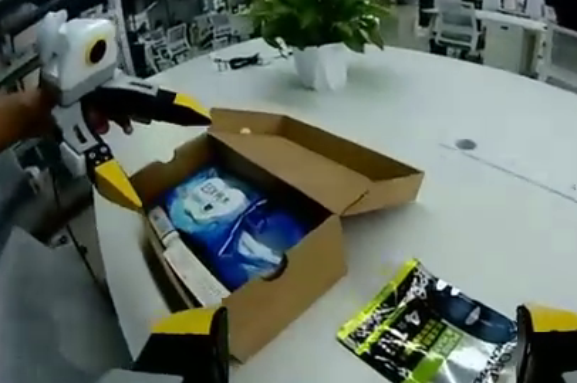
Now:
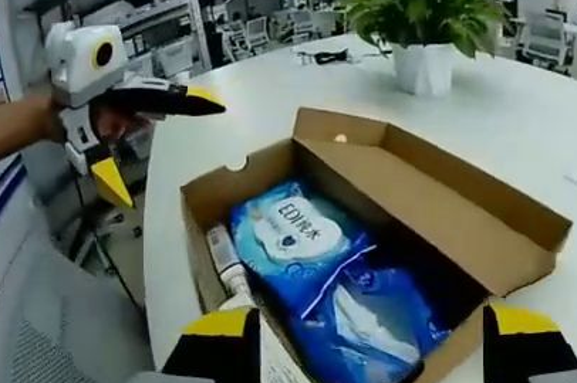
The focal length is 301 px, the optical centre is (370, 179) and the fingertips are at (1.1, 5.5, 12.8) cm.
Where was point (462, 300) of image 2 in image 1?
[317, 221]
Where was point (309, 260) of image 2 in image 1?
[222, 217]
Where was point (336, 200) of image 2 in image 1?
[241, 176]
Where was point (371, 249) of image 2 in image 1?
[263, 202]
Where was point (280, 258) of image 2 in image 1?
[202, 219]
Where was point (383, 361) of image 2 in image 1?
[269, 267]
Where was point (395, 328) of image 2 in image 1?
[279, 248]
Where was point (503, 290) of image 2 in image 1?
[342, 211]
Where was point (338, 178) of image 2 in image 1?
[240, 156]
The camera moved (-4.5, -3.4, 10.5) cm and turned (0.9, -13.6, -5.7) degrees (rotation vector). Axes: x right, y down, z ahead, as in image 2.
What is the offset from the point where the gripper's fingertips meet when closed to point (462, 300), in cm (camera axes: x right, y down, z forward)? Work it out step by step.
Same point in image 1: (317, 221)
Lens distortion: too large to triangulate
Depth ≈ 18.6 cm
Right of the camera ≈ 6.3 cm
Down from the camera ≈ 8.2 cm
From the fingertips = (right, down, depth) - fingertips = (6.3, 8.2, 18.6) - (1.1, 5.5, 12.8) = (5.2, 2.7, 5.8) cm
Between the fingers? no
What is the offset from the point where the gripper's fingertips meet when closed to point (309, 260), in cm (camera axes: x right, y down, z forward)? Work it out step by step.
Same point in image 1: (222, 217)
Lens distortion: large, but it has little effect on this depth
Without the rotation = (222, 217) rotated by (-0.9, 13.6, 5.7) degrees = (300, 208)
Shift in y = 208 - 260 = -52 px
Pixels from centre = 208 - 179 = 29 px
Depth = (focal length · move down - pixels from centre · move ahead) / shift = (301 · (-3.4) - 29 · 10.5) / (-52) = (-1023.4 - 304.5) / (-52) = -1327.9 / (-52) = 25.5 cm
Right of the camera ≈ -5.4 cm
Down from the camera ≈ 7.1 cm
From the fingertips = (right, down, depth) - fingertips = (-5.4, 7.1, 25.5) - (1.1, 5.5, 12.8) = (-6.5, 1.6, 12.7) cm
Between the fingers? no
